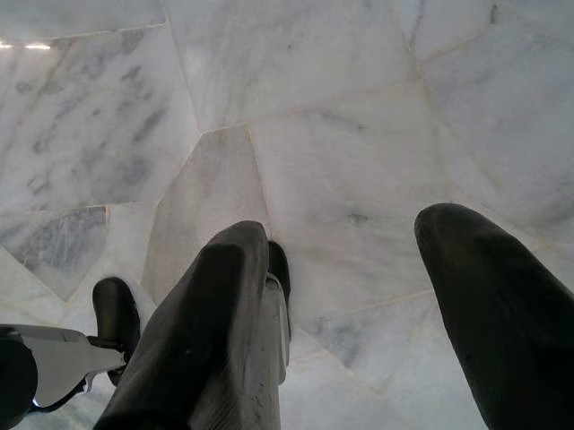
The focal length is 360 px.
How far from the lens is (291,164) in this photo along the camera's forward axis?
2.109 ft

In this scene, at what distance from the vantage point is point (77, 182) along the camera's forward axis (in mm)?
663

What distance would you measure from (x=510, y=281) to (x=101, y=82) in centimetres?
74.6

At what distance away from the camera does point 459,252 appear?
0.077 metres

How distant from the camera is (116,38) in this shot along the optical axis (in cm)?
65.3

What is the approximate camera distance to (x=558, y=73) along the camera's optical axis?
0.607 metres

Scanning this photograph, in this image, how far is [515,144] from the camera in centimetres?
61.6

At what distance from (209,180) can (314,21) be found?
0.338m

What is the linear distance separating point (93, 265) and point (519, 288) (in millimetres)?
736

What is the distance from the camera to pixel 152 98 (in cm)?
65.5

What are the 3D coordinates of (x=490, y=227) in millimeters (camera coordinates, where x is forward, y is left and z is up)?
(80, -46, -4)

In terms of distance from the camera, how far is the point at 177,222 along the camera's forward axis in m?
0.667

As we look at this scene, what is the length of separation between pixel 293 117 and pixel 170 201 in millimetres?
271

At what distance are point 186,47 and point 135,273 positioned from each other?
0.427 metres

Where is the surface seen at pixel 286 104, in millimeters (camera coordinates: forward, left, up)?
(640, -4, 189)

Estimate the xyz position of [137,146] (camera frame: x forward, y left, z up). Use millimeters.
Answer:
(658, 268, 117)

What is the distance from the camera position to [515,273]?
64 millimetres

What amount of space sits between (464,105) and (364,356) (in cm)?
47.5
